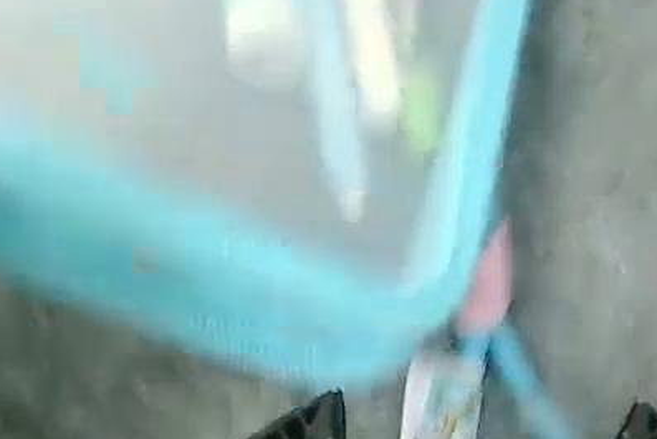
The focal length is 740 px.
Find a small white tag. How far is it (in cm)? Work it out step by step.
Pixel: (439, 408)
Edge pixels: (403, 410), (479, 418)
Span in pixels = √((479 - 403)² + (418 - 410)²) = 76 px
Real span ≈ 2.2 cm
Distance = focal length · real span / span in pixels = 740 · 2.2 / 76 = 21.4 cm
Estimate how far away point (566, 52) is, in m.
0.247
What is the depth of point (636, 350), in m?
0.226
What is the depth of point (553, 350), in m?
0.224
